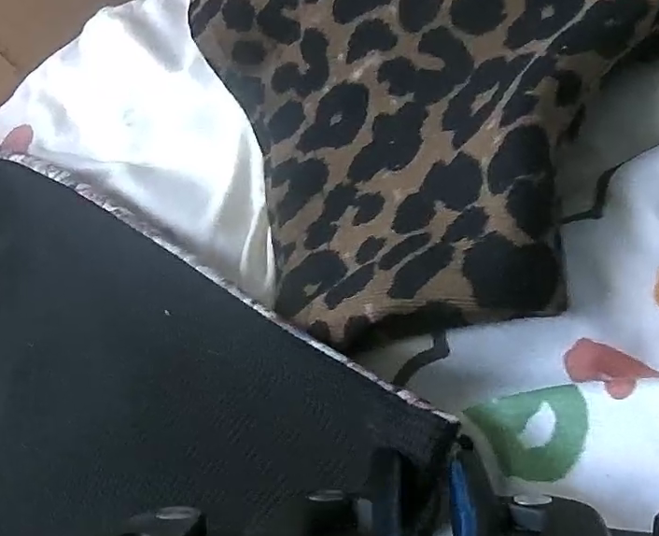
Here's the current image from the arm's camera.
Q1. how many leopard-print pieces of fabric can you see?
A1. there's one leopard-print piece of fabric.

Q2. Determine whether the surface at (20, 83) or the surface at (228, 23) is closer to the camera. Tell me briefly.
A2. Closer: the surface at (228, 23)

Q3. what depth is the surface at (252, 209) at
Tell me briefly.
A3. Looks like 0.284 metres.

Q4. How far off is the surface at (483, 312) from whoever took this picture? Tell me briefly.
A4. Around 0.187 metres.

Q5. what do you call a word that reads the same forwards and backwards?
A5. it's called a palindrome.

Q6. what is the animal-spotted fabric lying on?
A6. it's lying on white fabric with a colorful printed pattern.

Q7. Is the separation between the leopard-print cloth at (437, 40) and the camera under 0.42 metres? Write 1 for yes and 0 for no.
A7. 1

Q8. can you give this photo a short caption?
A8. spotted and black fabrics on patterned white cloth

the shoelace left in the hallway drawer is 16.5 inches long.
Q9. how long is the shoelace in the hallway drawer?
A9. 16.5 inches

